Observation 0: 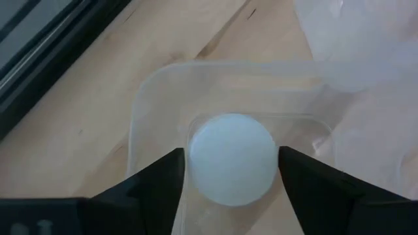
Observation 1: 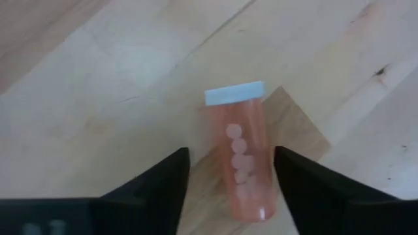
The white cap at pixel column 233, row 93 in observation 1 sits 4 in from the camera.
